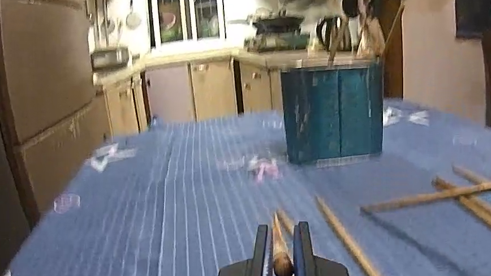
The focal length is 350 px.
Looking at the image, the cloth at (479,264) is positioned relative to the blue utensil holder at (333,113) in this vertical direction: down.
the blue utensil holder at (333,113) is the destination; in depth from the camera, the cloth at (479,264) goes farther
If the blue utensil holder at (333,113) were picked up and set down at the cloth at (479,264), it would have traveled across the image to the right.
